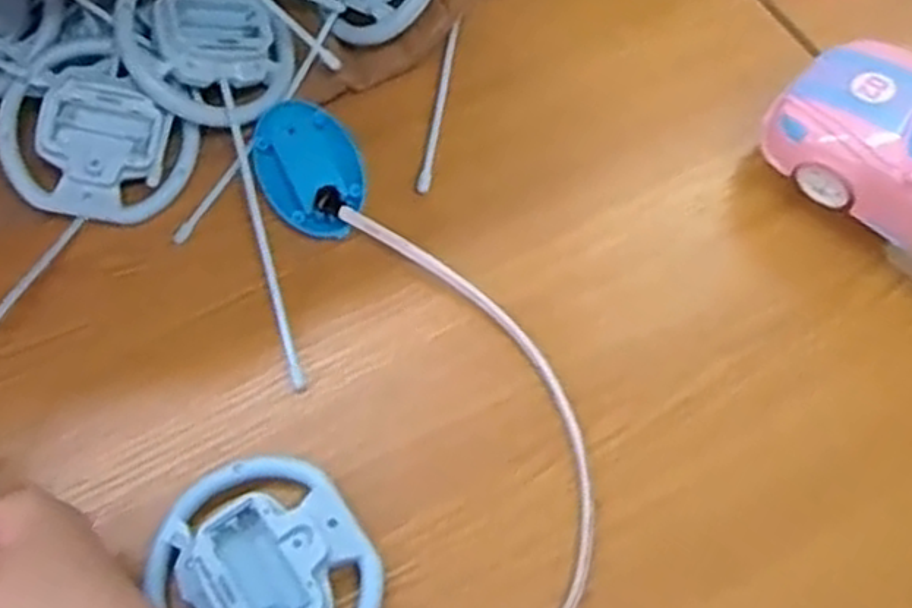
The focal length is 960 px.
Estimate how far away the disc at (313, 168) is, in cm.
51.5
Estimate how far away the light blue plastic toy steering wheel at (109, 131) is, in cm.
51.4
